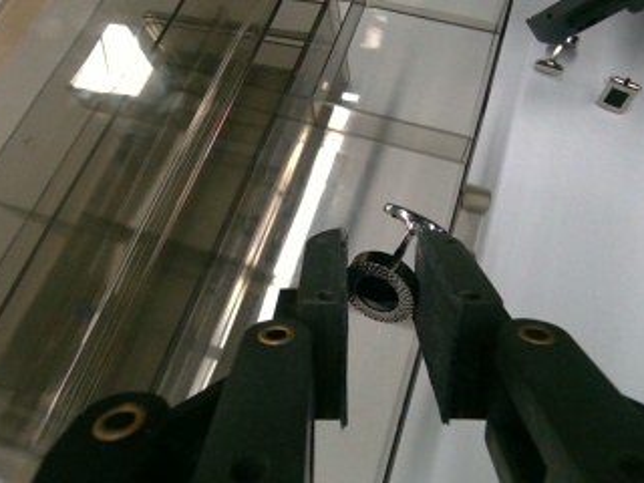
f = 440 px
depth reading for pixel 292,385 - 6.2cm
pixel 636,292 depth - 20.9cm
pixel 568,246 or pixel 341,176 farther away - pixel 341,176
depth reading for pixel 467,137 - 25.3cm
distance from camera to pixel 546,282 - 21.7cm
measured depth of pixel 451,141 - 25.4cm
